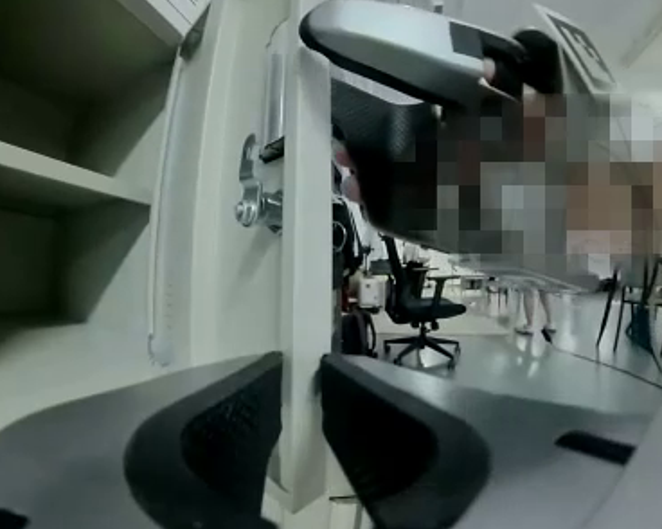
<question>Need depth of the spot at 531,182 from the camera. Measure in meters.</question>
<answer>0.105 m.</answer>
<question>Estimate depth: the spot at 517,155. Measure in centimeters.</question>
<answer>10.6 cm.</answer>
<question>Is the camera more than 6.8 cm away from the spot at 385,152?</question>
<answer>Yes.</answer>
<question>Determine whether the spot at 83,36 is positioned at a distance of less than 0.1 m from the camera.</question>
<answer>No.</answer>
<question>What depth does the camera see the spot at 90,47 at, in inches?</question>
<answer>8.7 in.</answer>
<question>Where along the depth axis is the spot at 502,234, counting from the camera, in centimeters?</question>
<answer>11.7 cm.</answer>
